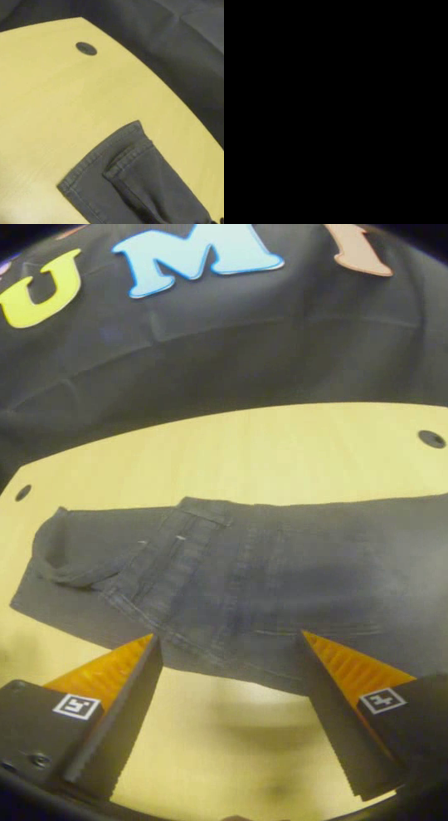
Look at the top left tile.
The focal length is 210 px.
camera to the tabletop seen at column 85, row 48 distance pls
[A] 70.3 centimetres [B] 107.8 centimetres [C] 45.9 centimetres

[C]

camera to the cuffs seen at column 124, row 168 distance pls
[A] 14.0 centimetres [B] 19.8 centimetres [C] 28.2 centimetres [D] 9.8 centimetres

[C]

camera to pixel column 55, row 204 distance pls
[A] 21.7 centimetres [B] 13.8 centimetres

[A]

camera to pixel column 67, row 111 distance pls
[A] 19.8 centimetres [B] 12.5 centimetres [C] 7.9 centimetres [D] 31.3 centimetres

[D]

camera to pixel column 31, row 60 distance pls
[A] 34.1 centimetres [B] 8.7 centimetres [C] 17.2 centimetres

[A]

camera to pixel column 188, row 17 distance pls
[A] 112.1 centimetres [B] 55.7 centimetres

[B]

